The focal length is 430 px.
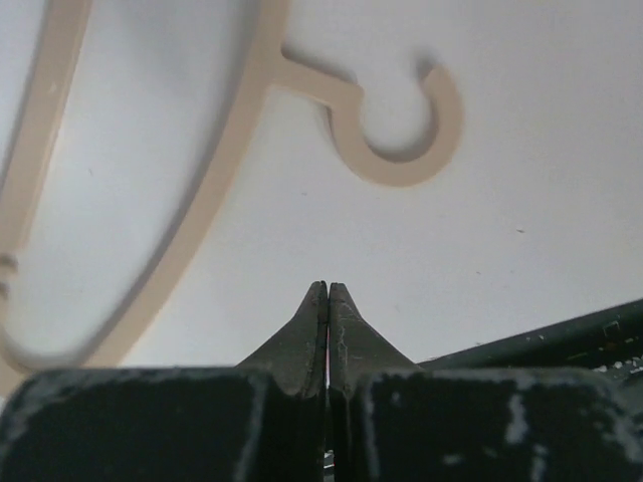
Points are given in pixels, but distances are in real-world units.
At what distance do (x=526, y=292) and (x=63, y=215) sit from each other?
0.948ft

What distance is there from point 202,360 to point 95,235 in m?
0.095

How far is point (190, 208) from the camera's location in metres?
0.250

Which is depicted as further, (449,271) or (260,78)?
(449,271)

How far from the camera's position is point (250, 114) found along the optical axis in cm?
24.9

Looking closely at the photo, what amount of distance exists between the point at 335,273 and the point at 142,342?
4.76 inches

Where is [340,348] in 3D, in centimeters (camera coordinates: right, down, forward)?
(0.4, 2.2, 8.8)

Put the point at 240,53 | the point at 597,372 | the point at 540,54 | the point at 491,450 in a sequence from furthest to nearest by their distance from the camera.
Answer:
the point at 597,372 → the point at 540,54 → the point at 240,53 → the point at 491,450

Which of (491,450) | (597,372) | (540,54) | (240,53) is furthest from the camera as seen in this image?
(597,372)

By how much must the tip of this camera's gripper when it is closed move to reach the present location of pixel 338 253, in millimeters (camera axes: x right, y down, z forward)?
(8, -11, 115)

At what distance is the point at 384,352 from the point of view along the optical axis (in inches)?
3.40

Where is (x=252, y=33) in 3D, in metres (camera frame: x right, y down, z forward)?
(-0.039, -0.117, 0.244)

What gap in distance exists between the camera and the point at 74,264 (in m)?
0.245

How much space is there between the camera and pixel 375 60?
0.255 metres

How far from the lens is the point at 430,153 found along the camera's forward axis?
26.5 cm

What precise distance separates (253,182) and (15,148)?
0.416ft

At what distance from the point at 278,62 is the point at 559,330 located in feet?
0.835

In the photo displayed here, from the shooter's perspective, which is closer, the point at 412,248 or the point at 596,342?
the point at 412,248

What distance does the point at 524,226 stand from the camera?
281mm

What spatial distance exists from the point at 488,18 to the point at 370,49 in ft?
0.257

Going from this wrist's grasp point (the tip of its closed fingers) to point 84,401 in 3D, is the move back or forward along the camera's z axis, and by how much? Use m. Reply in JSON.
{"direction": "back", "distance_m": 0.116}

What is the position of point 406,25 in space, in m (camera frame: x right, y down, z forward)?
(0.051, -0.129, 0.255)

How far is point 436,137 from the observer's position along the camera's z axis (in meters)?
0.265

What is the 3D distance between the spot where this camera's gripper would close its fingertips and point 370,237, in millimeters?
122

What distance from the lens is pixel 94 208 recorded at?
243 millimetres

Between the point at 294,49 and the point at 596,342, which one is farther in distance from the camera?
the point at 596,342

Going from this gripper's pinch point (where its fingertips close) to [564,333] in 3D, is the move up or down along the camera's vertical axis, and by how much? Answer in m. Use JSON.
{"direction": "down", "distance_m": 0.046}
